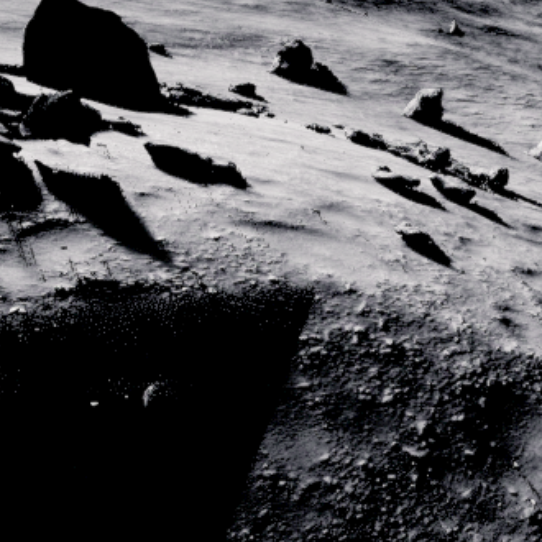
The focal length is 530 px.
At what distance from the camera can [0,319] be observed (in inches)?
142

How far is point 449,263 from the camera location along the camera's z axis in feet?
21.7

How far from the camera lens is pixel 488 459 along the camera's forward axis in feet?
12.6

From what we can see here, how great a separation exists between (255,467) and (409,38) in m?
70.8

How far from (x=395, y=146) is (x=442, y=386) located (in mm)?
14076

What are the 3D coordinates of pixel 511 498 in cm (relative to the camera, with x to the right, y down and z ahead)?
(178, 168, 361)

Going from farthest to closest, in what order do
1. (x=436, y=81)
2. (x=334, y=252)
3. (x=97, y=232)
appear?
(x=436, y=81) > (x=334, y=252) > (x=97, y=232)

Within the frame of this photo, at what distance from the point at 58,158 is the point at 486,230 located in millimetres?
6902

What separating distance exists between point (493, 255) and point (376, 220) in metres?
1.90

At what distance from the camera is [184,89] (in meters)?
18.7

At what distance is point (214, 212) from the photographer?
597cm

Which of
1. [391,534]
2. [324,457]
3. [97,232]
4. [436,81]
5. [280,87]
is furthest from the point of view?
[436,81]

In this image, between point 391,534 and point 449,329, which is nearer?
point 391,534

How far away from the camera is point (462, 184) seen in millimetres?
10860

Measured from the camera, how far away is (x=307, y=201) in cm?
751

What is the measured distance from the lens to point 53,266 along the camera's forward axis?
422 cm

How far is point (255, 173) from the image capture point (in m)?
8.20

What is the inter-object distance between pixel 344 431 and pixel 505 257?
17.2 feet

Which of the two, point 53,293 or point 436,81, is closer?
point 53,293

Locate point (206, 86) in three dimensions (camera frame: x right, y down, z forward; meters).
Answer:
(-3.39, -10.16, 30.36)

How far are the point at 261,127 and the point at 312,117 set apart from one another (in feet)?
39.9

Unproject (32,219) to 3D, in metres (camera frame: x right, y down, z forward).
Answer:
(-2.00, -0.43, 4.79)
